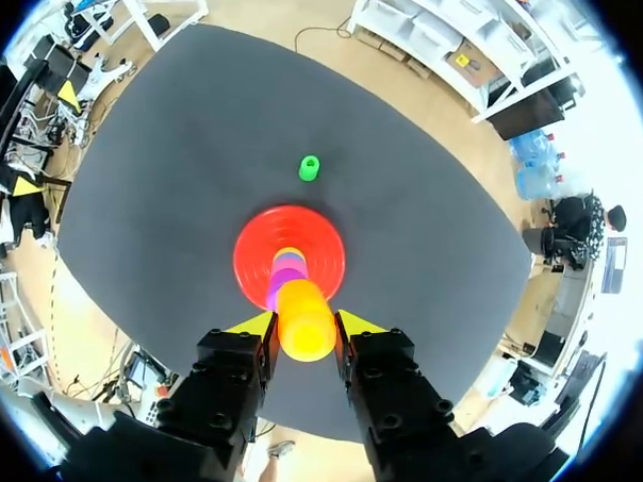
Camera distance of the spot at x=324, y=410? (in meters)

0.380 m

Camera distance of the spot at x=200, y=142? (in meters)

0.316 m

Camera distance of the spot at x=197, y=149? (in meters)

0.316 m

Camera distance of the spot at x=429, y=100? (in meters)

1.111 m

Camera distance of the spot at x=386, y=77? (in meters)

1.080 m

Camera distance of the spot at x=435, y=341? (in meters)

0.407 m

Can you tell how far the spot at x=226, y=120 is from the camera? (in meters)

0.321 m

